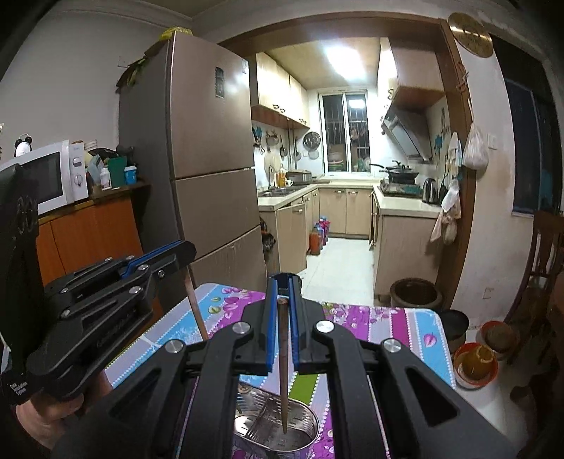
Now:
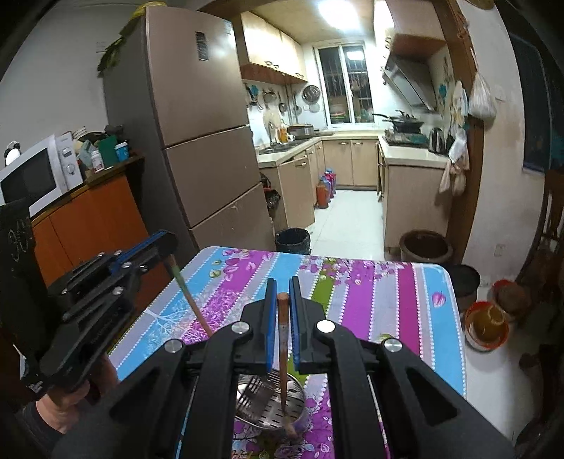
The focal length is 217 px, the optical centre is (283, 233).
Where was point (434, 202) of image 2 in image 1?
[425, 251]
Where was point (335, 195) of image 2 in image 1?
[327, 242]
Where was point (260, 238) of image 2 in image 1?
[253, 280]
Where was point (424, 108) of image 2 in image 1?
[420, 158]
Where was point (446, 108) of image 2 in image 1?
[440, 159]
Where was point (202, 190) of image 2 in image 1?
[204, 226]
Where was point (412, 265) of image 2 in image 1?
[405, 310]
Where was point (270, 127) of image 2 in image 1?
[270, 171]
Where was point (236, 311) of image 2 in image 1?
hidden
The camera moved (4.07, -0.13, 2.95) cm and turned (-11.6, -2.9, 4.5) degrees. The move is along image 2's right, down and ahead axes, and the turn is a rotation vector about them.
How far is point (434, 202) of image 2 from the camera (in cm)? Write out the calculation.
In image 1: (425, 251)
Lens distortion: too large to triangulate
Depth by eye: about 124.3 cm
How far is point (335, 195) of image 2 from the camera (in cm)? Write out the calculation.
In image 1: (327, 242)
Lens distortion: small
Without the rotation = (327, 242) rotated by (11.6, 2.9, -4.5) degrees = (338, 194)
Disparity in x = 338 - 335 = 3 px, too small to triangulate
Depth by eye: about 287.3 cm
